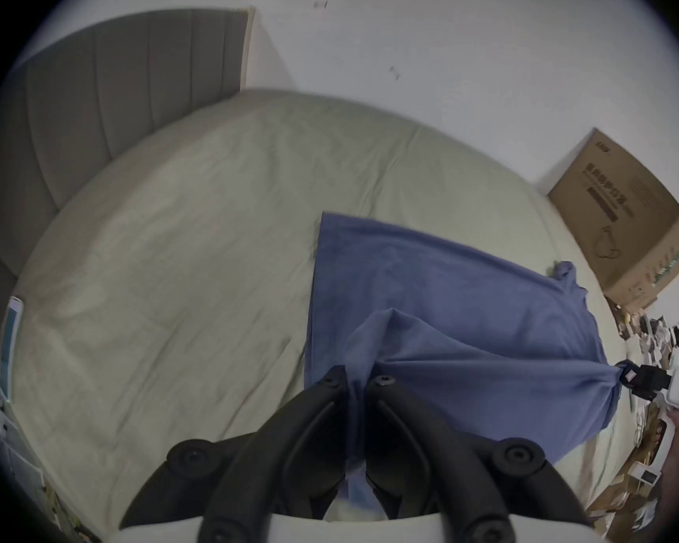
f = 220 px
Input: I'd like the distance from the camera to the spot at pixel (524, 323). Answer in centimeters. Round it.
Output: 22cm
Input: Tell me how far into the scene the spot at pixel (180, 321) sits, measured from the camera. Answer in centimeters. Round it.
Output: 16cm
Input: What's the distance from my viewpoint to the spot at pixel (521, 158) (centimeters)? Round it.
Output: 70cm
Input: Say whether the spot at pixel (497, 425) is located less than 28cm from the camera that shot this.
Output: yes
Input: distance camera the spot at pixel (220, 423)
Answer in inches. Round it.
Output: 5in
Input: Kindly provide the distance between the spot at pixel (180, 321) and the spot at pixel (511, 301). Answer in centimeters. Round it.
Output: 38cm
